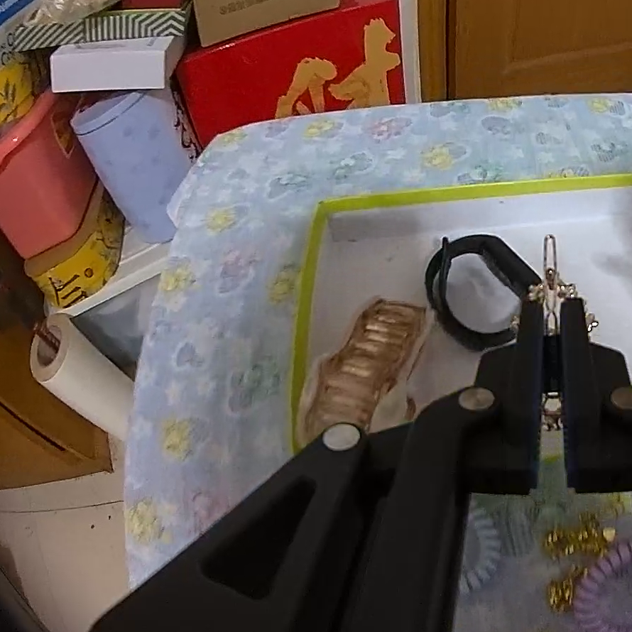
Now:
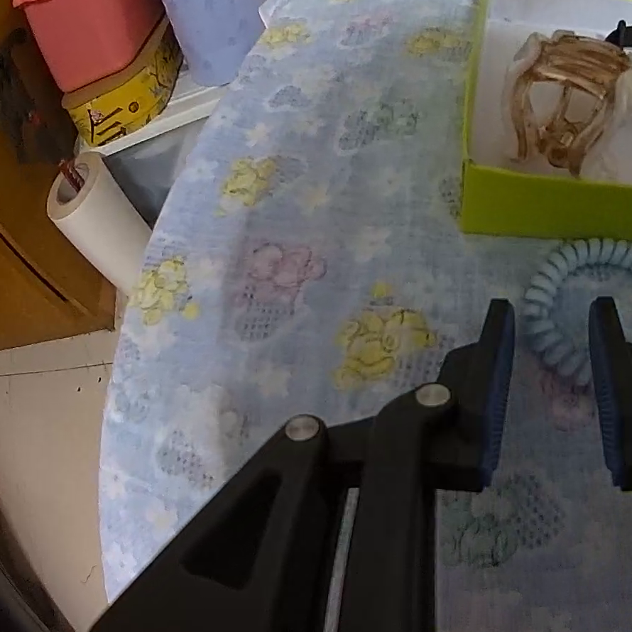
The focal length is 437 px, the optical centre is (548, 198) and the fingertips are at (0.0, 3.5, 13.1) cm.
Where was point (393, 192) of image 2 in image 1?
[268, 451]
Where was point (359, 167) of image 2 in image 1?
[244, 428]
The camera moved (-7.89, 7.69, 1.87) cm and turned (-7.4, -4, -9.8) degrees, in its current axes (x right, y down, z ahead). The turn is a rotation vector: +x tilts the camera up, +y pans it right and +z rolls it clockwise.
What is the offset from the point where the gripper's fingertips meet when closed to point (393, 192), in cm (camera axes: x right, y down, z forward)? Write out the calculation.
In image 1: (268, 451)
Lens distortion: too large to triangulate
Depth by eye ≈ 15.1 cm
Right of the camera ≈ -5.6 cm
Down from the camera ≈ -0.2 cm
Offset = (right, down, depth) − fingertips = (-5.6, -0.2, 15.1) − (0.0, 3.5, 13.1) = (-5.6, -3.7, 2.0) cm
Would closing now pinch that exact spot? no
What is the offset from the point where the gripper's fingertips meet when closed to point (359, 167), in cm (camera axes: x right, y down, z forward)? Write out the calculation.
In image 1: (244, 428)
Lens distortion: too large to triangulate
Depth by eye ≈ 15.5 cm
Right of the camera ≈ -7.2 cm
Down from the camera ≈ -1.2 cm
Offset = (right, down, depth) − fingertips = (-7.2, -1.2, 15.5) − (0.0, 3.5, 13.1) = (-7.2, -4.7, 2.4) cm
Would closing now pinch that exact spot? no
